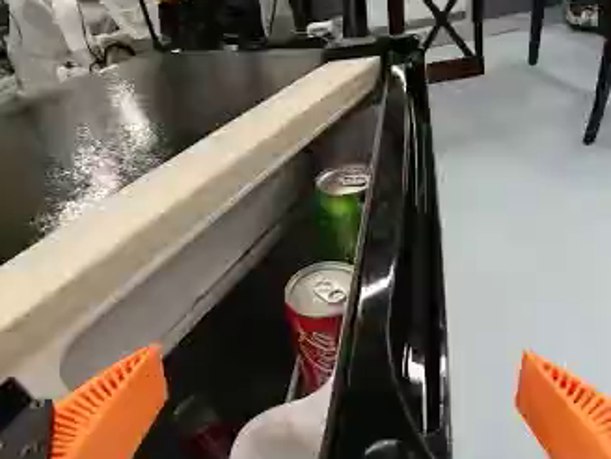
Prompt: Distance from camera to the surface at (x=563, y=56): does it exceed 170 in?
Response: no

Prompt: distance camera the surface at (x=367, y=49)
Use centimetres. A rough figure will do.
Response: approximately 46 cm

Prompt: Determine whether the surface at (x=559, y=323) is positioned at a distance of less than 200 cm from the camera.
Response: yes

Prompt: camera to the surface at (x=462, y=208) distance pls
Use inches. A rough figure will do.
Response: approximately 63 in

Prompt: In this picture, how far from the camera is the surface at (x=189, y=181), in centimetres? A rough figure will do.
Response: approximately 28 cm

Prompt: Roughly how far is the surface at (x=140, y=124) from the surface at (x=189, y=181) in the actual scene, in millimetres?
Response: approximately 140 mm

